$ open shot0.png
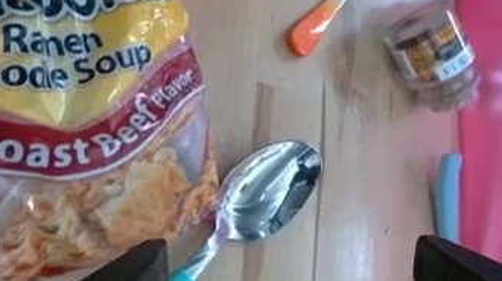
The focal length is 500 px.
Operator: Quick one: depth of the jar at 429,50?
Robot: 27.7 cm
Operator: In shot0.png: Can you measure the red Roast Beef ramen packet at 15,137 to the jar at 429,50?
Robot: 22.4 cm
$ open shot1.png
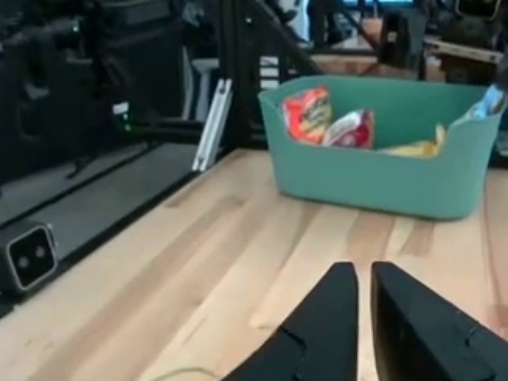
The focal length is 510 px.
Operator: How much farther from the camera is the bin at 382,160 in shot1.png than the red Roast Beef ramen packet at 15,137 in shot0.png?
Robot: 40.8 cm
